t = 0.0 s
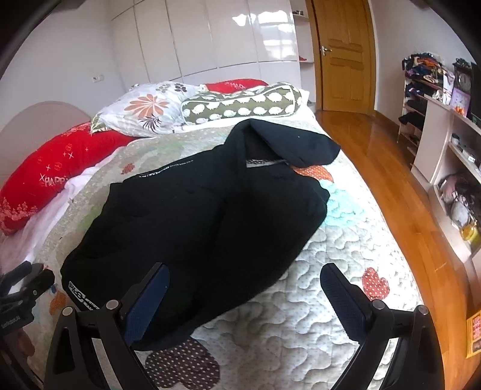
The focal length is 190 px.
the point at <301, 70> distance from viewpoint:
183.4 cm
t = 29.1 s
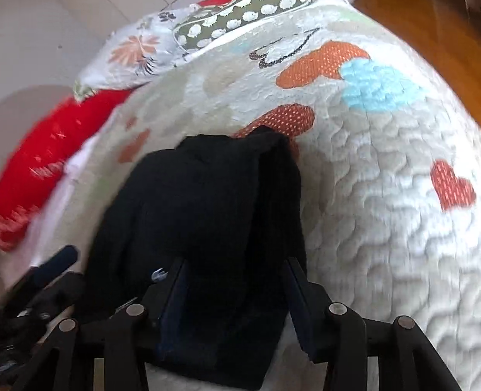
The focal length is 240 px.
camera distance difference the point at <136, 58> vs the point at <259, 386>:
50.0 cm
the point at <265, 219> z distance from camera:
14.3 cm
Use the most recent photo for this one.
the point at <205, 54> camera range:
52.9 cm
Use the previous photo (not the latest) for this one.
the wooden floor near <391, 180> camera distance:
99.2 cm
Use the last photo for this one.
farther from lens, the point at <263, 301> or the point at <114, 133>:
the point at <114, 133>
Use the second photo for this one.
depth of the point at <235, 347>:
11.9 cm
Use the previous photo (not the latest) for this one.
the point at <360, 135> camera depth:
152.8 cm
